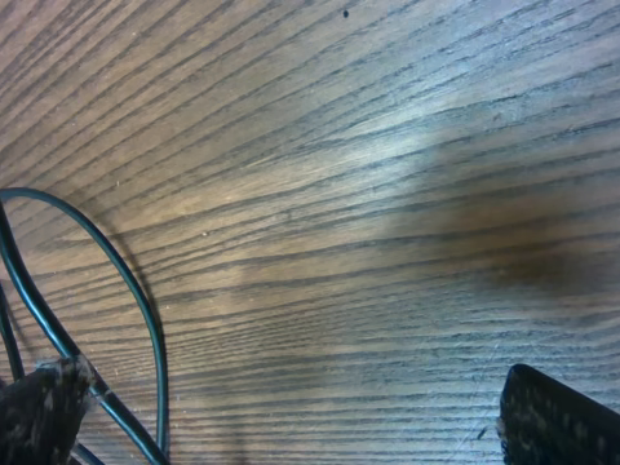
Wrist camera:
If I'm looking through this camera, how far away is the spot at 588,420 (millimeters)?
About 69 millimeters
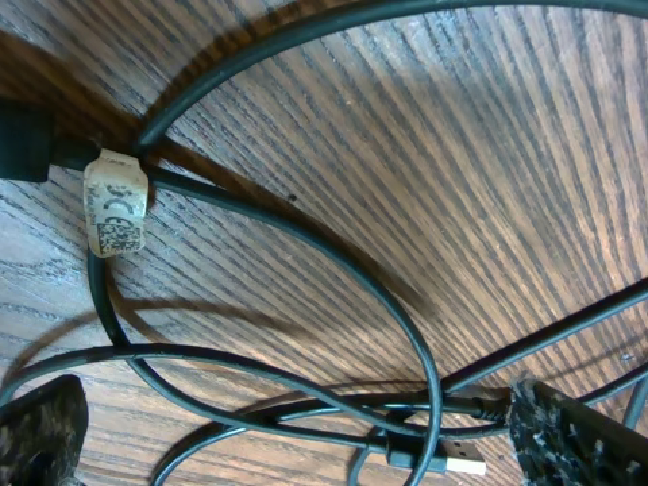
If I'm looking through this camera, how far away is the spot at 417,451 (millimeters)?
About 135 millimeters
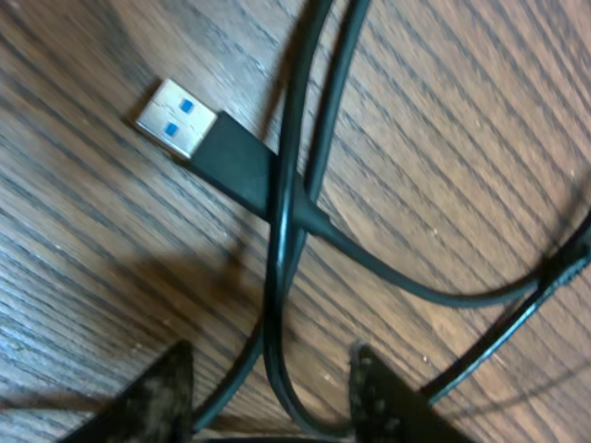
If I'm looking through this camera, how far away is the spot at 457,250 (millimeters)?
About 132 millimeters
